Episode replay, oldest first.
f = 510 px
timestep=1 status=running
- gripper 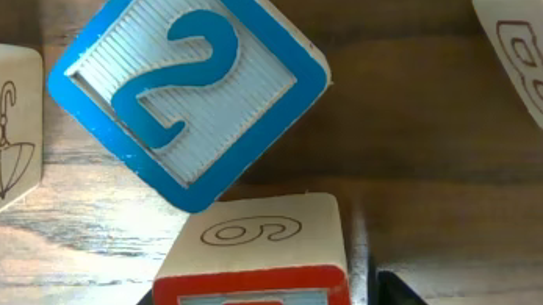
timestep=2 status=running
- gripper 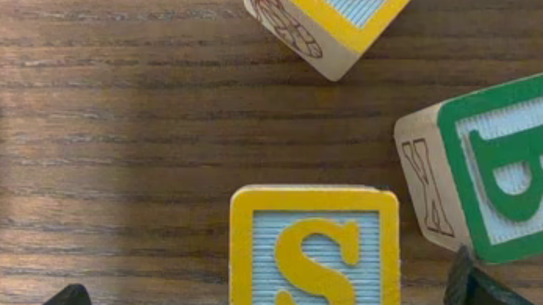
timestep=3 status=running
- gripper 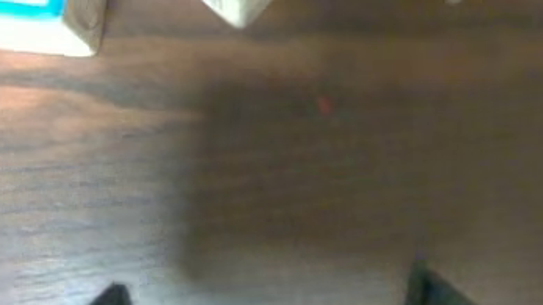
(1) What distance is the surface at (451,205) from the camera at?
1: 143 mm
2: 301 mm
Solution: 1
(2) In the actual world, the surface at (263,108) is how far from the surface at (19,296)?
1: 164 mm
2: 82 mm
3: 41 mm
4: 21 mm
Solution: 2
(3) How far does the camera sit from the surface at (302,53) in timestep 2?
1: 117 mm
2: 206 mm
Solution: 1
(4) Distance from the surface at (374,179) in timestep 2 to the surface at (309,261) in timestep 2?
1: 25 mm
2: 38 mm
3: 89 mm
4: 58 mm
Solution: 2
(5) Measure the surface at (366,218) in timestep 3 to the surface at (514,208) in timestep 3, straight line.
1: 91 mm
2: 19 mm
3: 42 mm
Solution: 3
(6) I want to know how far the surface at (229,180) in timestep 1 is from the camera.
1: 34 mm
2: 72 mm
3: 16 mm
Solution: 2
